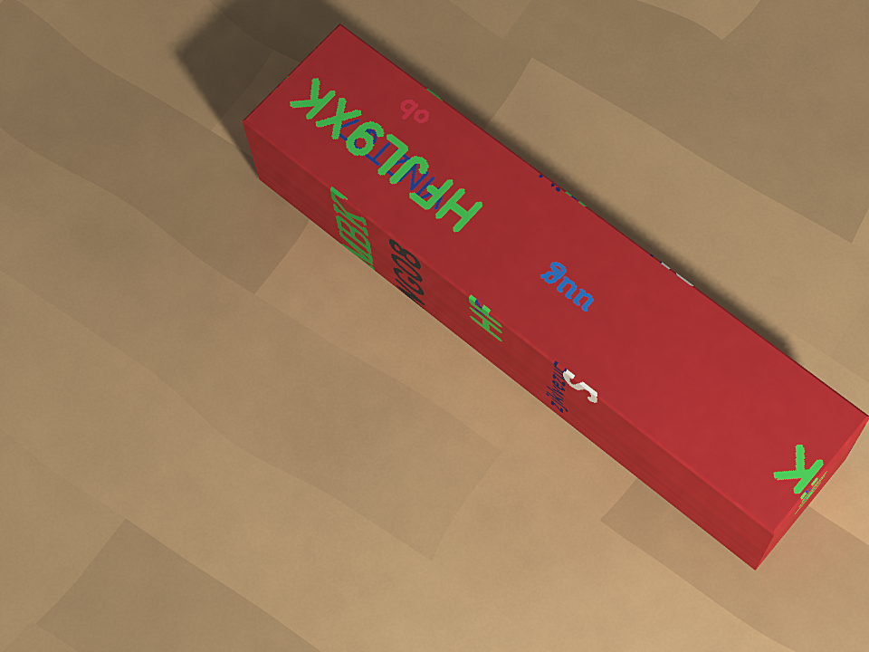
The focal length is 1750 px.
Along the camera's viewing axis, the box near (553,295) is 46.8 cm out.
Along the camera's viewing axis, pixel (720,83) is 53.3 cm out.
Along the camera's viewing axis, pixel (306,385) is 50.2 cm out.
